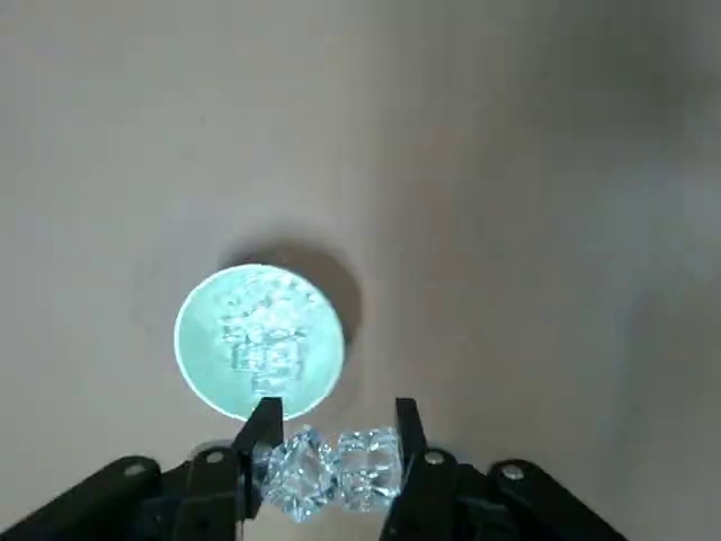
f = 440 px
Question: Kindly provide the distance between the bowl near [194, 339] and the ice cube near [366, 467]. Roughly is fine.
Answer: about 0.29 metres

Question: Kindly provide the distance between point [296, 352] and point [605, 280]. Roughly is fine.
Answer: about 0.29 metres

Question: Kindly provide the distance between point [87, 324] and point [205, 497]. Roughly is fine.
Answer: about 0.40 metres

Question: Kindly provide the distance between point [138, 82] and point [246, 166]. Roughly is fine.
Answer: about 0.11 metres

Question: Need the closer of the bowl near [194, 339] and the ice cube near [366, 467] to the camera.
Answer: the ice cube

